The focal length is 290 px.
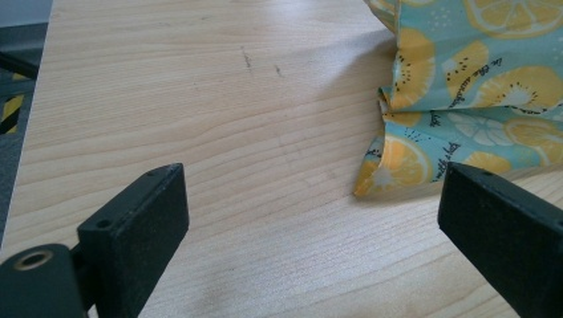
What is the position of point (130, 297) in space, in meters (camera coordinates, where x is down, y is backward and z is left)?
(0.031, -0.065, 0.034)

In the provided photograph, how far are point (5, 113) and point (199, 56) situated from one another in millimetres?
1011

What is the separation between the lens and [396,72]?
178mm

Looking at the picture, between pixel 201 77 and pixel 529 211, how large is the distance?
204 mm

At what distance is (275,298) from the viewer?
12.9 cm

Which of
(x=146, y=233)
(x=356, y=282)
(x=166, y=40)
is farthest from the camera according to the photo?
(x=166, y=40)

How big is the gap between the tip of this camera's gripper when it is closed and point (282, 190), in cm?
5.0

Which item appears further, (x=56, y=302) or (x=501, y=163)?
(x=501, y=163)

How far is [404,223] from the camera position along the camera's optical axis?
153mm

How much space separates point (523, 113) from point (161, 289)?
24.5 centimetres

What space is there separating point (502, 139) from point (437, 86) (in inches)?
2.03

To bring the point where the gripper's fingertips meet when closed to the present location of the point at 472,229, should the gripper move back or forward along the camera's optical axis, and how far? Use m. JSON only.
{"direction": "back", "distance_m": 0.031}

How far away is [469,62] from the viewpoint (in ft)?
0.575

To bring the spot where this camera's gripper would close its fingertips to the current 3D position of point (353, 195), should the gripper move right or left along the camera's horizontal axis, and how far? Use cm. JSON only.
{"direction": "right", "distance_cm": 3.1}

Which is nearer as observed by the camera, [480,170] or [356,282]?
[480,170]

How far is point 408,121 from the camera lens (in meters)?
0.186

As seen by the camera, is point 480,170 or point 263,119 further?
point 263,119

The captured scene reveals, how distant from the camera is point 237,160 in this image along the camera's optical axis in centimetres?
17.2

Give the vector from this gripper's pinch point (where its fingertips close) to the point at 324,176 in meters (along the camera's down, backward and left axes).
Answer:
(0.003, -0.054, -0.015)

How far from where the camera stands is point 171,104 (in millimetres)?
197

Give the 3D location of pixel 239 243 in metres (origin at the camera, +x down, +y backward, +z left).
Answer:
(0.042, -0.143, 0.021)

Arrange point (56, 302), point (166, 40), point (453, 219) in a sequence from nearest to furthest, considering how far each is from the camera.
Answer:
1. point (56, 302)
2. point (453, 219)
3. point (166, 40)

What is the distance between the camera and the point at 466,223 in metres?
0.084

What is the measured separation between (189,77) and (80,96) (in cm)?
7.5

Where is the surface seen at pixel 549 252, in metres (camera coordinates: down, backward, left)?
(0.020, -0.060, -0.056)

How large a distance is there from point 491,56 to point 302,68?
12.4cm

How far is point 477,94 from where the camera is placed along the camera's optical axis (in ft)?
0.596
